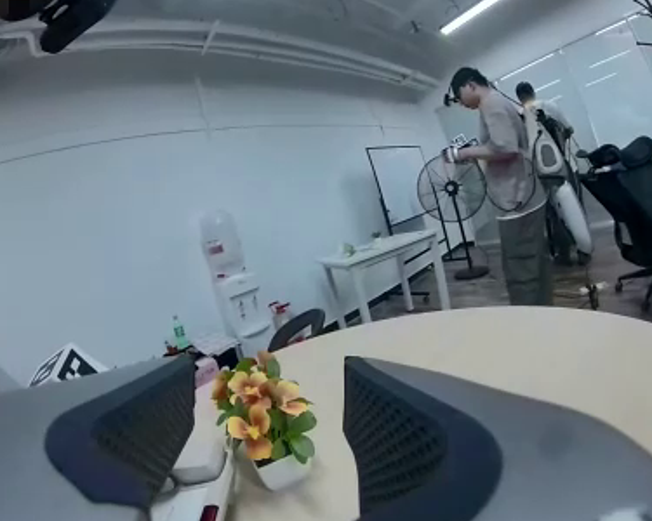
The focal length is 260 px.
- Work out how far the spot at pixel [186, 242] is from the camera's viewpoint. (in m) Just the number.
= 1.81
- Camera distance of the spot at pixel [240, 436]? (in m) Just the number.
= 0.25
- delta depth the spot at pixel [440, 124] vs the spot at pixel [400, 351]? (in m) Just the number.
= 3.51
- From the camera's point of view, is the spot at pixel [200, 157] more than 0.84 m away? Answer yes or no.
= Yes
- I'm wondering how far the spot at pixel [400, 351] is from the spot at pixel [440, 124]. (in m) Just the number.
= 4.67
- The spot at pixel [381, 223] or the spot at pixel [433, 129]: which one is farther away from the camera?
= spot at pixel [433, 129]
